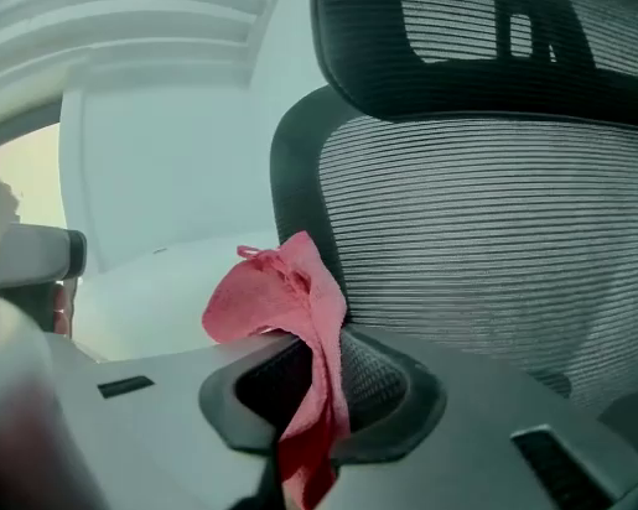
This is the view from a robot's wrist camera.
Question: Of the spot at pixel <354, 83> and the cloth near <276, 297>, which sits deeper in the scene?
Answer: The cloth near <276, 297> sits farther back.

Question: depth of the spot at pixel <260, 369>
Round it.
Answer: It's 7 cm away.

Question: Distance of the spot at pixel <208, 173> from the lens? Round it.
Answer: 83 cm, roughly.

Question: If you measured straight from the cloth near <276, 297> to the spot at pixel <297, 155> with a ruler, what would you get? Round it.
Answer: About 12 cm.

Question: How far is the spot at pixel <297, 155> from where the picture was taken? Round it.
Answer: Approximately 15 cm.

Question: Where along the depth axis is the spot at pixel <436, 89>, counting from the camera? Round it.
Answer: It's about 7 cm away.

